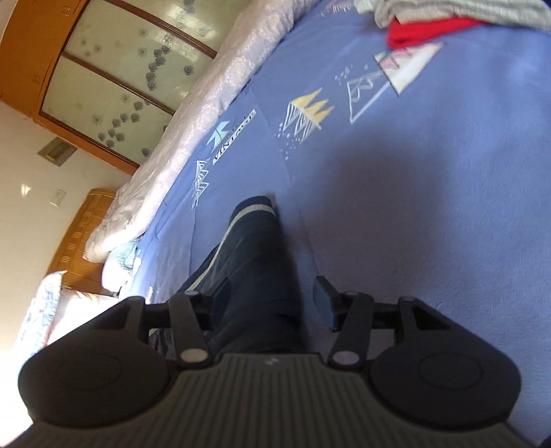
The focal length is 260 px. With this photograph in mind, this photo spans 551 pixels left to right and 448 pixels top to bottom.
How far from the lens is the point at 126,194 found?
1.484 m

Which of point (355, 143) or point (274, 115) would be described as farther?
point (274, 115)

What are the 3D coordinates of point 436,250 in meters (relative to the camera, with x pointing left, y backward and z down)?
(-0.098, -0.132, 0.016)

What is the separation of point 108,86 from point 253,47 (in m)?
1.787

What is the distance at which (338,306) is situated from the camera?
0.093 metres

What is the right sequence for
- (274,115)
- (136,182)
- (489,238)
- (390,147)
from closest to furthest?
(489,238) < (390,147) < (274,115) < (136,182)

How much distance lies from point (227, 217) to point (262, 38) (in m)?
0.553

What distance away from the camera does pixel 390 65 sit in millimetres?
233

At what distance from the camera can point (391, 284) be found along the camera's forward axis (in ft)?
0.485

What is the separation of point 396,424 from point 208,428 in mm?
36

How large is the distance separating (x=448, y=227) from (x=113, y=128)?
97.48 inches

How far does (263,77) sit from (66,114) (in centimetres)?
222.9

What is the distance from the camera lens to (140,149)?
207.2 centimetres

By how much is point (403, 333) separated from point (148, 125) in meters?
2.375

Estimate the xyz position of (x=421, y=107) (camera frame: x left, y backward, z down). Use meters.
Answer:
(-0.128, -0.179, -0.100)

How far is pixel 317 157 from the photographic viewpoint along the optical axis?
0.271m

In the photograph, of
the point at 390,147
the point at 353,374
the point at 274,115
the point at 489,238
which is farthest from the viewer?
the point at 274,115

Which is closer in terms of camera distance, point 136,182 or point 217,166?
point 217,166

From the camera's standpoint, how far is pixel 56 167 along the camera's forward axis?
1.525 metres

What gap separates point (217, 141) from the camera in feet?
2.150

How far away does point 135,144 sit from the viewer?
202.5 cm

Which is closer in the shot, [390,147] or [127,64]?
[390,147]

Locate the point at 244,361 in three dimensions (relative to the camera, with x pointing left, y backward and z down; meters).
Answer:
(0.007, -0.055, 0.033)
